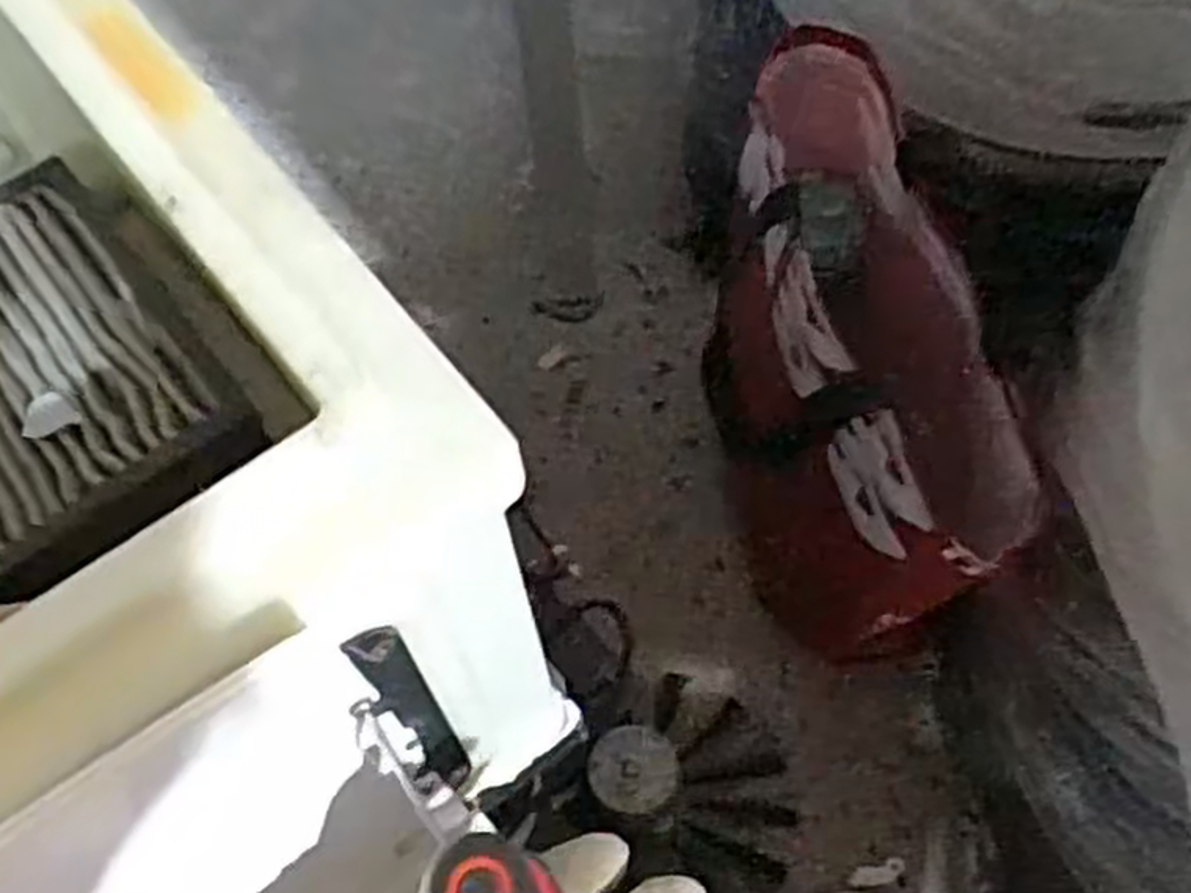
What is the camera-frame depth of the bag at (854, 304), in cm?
79.6
